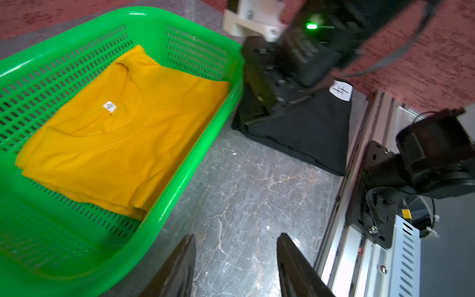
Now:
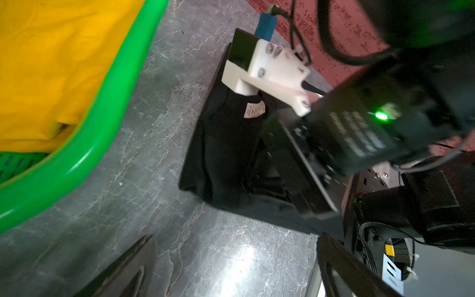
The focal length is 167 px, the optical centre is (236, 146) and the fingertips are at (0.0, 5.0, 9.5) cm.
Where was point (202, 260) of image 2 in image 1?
[240, 220]
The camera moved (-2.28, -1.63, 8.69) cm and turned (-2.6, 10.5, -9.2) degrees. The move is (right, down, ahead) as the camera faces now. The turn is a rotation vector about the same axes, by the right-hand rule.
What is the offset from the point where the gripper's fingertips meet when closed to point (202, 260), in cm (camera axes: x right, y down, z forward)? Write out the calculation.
Match in image 1: (240, 220)
Lens distortion: small
Corrected for the turn = (240, 220) rotated by (2.6, -10.5, 9.2) degrees = (198, 210)
Disparity in y = 210 - 260 = -50 px
Pixels from centre = 210 - 146 = 64 px
Depth = (focal length × move down - pixels from centre × move ahead) / disparity = (167 × (-1.63) - 64 × 8.69) / (-50) = (-272.21 - 556.16) / (-50) = -828.37 / (-50) = 16.6 cm
Right of the camera ≈ -3.3 cm
Down from the camera ≈ 10.6 cm
From the fingertips = (right, down, depth) - fingertips = (-3.3, 10.6, 16.6) - (0.0, 5.0, 9.5) = (-3.3, 5.6, 7.1) cm
Between the fingers? no
